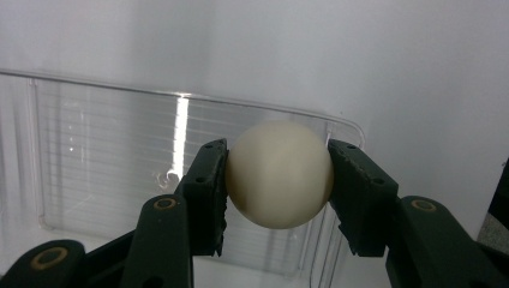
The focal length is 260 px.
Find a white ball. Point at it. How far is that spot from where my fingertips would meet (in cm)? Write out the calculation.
Where the fingertips would meet: pixel (278, 159), depth ≈ 11.2 cm
White ball: pixel (280, 174), depth ≈ 7.5 cm
Ahead = object depth - fingertip depth = 7.5 - 11.2 = -3.7 cm
Right of the fingertips ≈ -0.3 cm
Down from the fingertips ≈ 0.2 cm
Distance = √(ahead² + right² + down²) = √((-3.7)² + (-0.3)² + 0.2²) = 3.7 cm
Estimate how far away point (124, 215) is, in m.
0.239
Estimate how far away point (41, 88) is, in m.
0.218
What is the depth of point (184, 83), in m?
0.204
